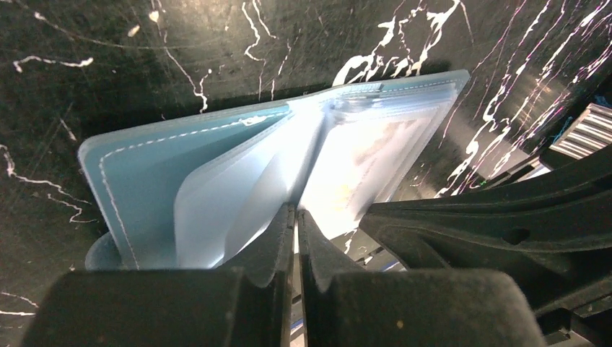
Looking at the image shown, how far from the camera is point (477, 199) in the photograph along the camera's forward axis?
0.471 feet

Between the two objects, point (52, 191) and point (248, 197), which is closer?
point (52, 191)

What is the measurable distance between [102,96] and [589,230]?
0.145 metres

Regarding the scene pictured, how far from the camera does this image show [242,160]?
108 millimetres

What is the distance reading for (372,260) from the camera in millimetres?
339

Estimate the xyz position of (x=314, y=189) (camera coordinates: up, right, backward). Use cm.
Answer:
(-0.6, 0.6, -14.4)

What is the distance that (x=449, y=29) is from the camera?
12.7cm

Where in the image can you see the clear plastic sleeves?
[217,210]

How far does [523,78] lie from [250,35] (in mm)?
208

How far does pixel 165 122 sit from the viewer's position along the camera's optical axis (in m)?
0.085

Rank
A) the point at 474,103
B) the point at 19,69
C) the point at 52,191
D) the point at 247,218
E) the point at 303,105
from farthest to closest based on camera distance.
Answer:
the point at 474,103, the point at 247,218, the point at 303,105, the point at 52,191, the point at 19,69

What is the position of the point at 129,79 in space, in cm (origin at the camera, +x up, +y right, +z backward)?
(2.3, -4.0, -7.3)

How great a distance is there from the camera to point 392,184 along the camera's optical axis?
17.7 centimetres

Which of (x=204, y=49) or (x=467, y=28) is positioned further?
(x=467, y=28)

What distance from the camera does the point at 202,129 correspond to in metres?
0.092

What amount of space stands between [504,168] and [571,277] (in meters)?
0.308

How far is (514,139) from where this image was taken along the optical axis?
306 mm

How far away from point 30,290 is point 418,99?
158mm
